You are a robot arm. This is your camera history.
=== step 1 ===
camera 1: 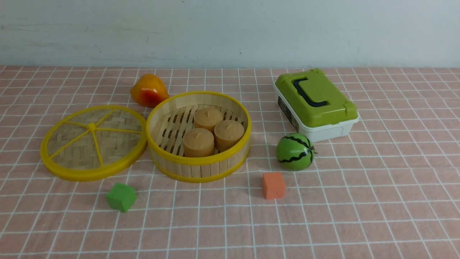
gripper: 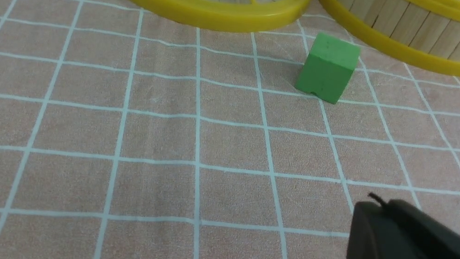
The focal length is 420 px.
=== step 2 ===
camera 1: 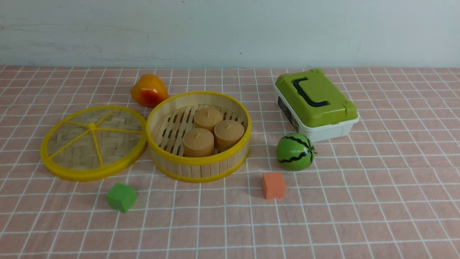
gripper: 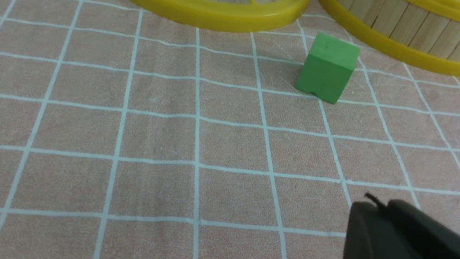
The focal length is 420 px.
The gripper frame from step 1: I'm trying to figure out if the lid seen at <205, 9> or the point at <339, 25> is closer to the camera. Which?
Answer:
The lid seen at <205, 9>.
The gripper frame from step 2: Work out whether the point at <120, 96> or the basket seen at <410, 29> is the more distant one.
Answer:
The basket seen at <410, 29>.
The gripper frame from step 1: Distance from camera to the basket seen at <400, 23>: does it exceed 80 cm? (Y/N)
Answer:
N.
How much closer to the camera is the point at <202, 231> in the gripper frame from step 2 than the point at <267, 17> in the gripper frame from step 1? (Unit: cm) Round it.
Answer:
13 cm.
